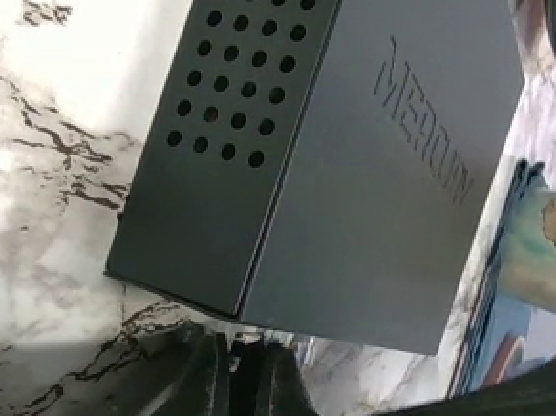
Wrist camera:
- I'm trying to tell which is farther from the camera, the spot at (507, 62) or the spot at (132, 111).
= spot at (507, 62)
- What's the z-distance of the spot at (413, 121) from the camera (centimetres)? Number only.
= 15.1
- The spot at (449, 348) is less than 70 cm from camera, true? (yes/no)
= Yes
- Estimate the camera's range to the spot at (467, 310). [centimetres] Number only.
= 42.8
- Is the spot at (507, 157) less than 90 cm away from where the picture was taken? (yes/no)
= Yes
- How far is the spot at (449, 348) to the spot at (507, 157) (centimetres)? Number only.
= 11.1
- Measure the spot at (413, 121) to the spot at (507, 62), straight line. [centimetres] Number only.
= 7.1
